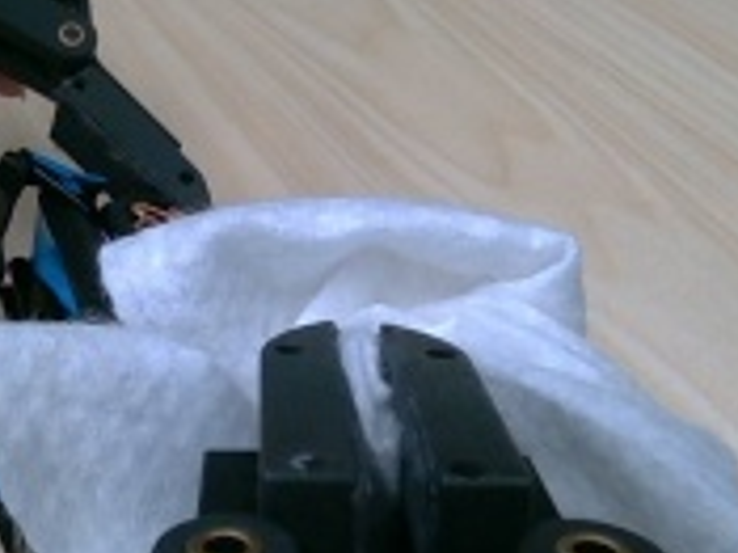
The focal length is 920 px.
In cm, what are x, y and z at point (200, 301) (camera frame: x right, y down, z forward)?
(-1.9, 0.3, 10.0)

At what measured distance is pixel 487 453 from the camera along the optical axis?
75mm

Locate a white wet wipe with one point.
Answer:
(217, 377)

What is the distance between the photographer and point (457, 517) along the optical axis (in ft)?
0.23

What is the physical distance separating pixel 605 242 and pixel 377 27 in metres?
0.12

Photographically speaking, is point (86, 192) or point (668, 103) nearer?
point (86, 192)

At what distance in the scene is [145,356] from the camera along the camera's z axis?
8.8 centimetres

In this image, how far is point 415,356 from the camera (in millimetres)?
94

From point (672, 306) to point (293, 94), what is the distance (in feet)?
0.43

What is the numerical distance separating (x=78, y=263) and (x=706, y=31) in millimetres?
216

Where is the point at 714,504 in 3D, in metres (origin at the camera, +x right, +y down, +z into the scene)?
(0.035, 0.023, 0.097)

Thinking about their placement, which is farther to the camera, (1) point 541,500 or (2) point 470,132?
(2) point 470,132

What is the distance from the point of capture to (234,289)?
9.9 centimetres

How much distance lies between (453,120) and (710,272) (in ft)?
0.28

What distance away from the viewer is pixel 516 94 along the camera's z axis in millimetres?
277

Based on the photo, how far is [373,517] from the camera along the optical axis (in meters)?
0.08

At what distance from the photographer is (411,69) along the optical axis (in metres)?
0.29

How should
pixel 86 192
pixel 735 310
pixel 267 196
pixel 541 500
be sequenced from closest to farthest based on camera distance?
pixel 541 500
pixel 86 192
pixel 735 310
pixel 267 196
